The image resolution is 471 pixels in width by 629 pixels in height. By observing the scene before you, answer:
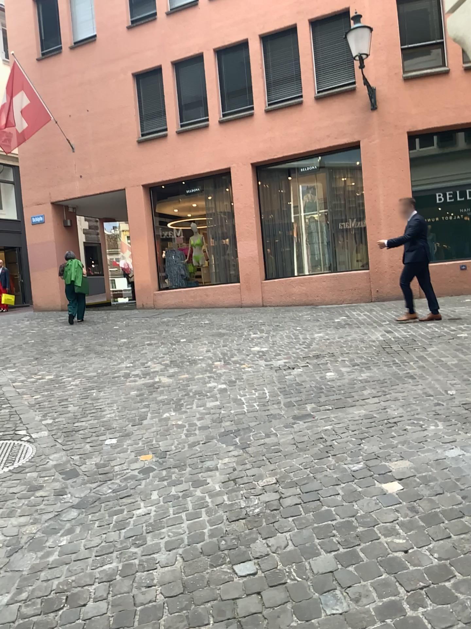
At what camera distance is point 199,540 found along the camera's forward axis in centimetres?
240

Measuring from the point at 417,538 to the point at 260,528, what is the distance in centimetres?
69

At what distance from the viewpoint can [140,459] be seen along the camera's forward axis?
350 cm

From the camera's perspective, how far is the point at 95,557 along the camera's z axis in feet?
7.91

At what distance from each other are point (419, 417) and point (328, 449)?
0.76 meters

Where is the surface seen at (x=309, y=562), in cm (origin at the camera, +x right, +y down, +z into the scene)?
(30, 103, 212)

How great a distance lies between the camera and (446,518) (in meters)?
2.26

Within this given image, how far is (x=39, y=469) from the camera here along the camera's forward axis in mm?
3514

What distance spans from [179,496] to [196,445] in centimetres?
78

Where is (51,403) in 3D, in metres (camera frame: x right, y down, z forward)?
(-1.75, 0.91, 4.99)

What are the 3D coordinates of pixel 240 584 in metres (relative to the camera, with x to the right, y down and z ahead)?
(0.02, 1.09, 2.06)

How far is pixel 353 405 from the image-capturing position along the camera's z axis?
4059 mm

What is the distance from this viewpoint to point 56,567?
7.81 feet

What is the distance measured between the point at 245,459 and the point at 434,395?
1.68 m

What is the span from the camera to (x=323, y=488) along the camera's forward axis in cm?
268

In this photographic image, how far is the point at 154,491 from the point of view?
298 cm
